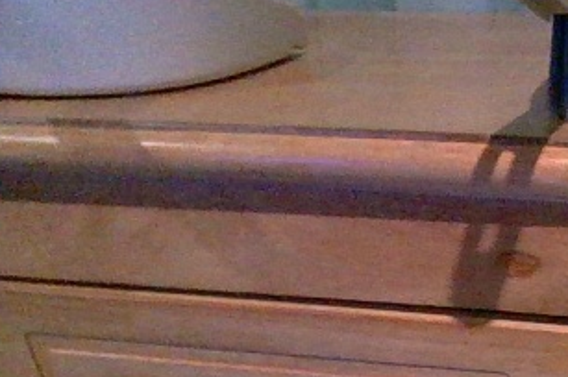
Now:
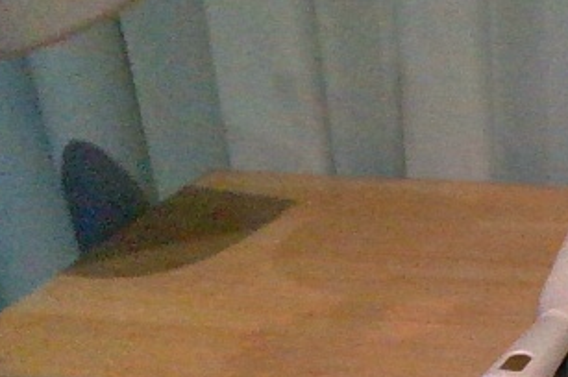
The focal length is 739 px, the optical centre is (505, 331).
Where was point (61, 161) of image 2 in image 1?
hidden
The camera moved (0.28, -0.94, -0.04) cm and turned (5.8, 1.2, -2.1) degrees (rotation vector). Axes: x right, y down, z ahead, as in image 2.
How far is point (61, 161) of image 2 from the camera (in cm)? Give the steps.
Same point in image 1: hidden, so can't triangulate
Depth by eye ≈ 79.6 cm
